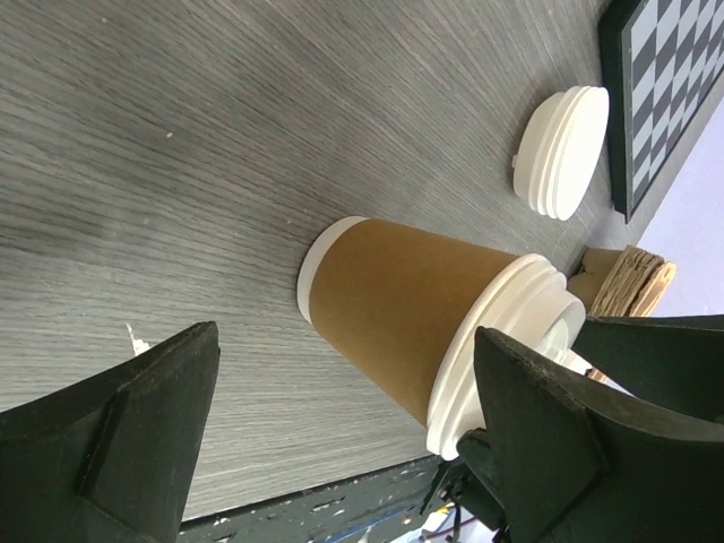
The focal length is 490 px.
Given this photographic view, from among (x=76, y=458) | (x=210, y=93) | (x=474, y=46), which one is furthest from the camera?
(x=474, y=46)

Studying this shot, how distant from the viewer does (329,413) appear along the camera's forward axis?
0.313 m

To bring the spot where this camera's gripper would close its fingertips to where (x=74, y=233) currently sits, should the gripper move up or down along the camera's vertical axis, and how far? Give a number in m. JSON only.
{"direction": "up", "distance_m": 0.031}

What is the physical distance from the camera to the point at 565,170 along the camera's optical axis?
326mm

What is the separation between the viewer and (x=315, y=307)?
227 mm

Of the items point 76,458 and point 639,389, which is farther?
point 639,389

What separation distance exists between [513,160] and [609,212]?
1.026ft

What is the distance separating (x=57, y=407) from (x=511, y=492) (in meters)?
0.097

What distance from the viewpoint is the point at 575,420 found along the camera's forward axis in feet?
0.269

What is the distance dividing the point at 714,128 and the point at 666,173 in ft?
0.560

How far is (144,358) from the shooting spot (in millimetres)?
111

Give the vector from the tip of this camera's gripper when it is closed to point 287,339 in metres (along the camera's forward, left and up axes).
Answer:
(0.099, 0.033, -0.016)

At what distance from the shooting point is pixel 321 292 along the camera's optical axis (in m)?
0.221

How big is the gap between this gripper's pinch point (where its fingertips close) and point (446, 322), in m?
0.043

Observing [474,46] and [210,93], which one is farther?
[474,46]

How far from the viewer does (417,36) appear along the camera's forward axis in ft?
0.722

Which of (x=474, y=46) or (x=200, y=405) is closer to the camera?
(x=200, y=405)

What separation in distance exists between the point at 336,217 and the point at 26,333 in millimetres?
134

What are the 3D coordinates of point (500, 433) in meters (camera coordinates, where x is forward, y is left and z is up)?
(0.122, -0.035, -0.041)

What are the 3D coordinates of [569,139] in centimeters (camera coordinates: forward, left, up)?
(31.4, -13.3, 8.4)

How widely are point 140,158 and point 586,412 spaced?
142 mm

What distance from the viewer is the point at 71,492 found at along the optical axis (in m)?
0.070

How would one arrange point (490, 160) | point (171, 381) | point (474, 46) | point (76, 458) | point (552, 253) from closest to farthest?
point (76, 458) < point (171, 381) < point (474, 46) < point (490, 160) < point (552, 253)

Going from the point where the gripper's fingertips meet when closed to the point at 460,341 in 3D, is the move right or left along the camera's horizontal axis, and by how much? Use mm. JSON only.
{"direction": "right", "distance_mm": 39}

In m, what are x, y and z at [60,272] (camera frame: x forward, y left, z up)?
(0.150, 0.095, 0.000)

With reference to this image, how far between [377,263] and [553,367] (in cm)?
10.8

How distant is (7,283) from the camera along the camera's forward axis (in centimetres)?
14.1
